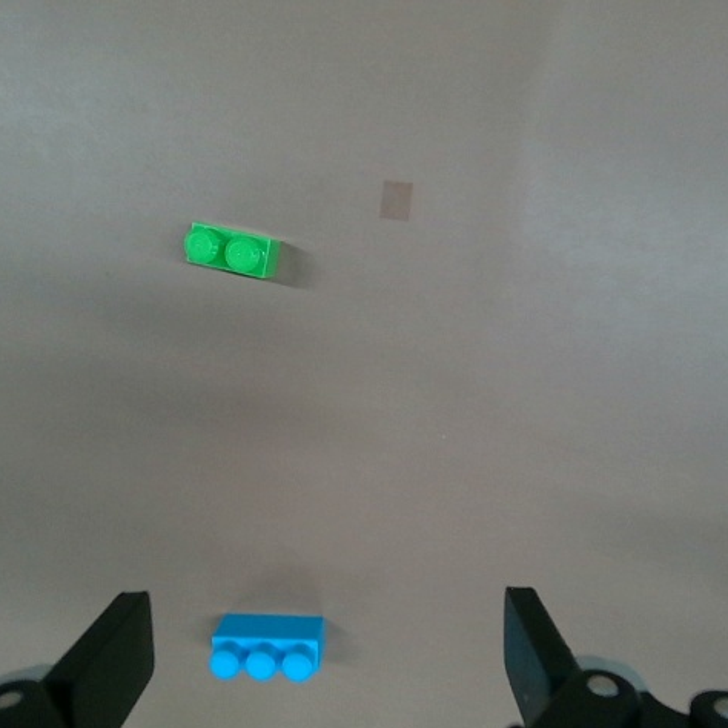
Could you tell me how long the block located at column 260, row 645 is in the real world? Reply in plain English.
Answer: In real life, the block located at column 260, row 645 is about 99 mm long.
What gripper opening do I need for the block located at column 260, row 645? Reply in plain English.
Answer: The true width of the block located at column 260, row 645 is 57 mm.
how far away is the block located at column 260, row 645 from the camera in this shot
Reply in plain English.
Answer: Measured from the camera, the block located at column 260, row 645 is 530 mm away.
